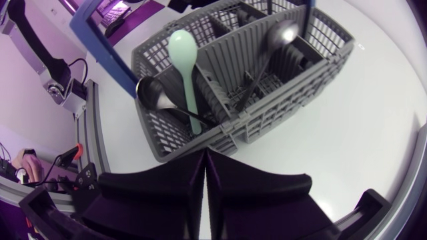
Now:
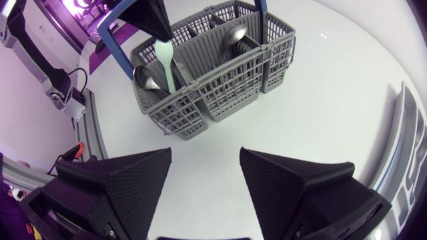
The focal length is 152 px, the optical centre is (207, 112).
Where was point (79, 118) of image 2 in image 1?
[80, 114]
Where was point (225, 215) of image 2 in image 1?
out of view
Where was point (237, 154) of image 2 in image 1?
hidden
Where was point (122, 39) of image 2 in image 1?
[133, 25]
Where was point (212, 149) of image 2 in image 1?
hidden
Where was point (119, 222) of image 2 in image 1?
on the gripper
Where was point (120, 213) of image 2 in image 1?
on the gripper
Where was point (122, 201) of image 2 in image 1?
on the gripper
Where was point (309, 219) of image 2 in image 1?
on the gripper
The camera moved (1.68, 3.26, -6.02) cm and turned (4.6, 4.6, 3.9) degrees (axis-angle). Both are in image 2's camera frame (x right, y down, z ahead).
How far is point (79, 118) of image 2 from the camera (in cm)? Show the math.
In image 1: (80, 114)
Lens distortion: too large to triangulate
Depth ≈ 32.1 cm
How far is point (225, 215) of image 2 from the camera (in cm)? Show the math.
In image 1: out of view, so can't triangulate
Depth ≈ 18.7 cm
